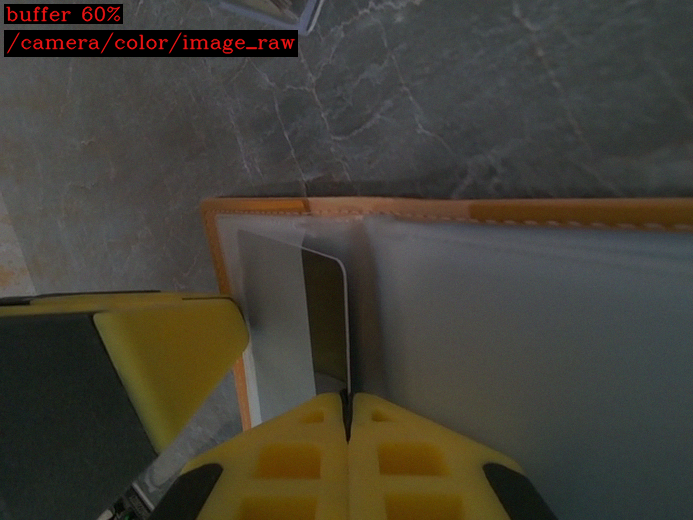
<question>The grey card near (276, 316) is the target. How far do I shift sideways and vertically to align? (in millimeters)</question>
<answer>left by 22 mm / up by 4 mm</answer>
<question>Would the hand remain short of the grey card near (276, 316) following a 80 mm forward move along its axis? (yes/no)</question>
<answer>no</answer>
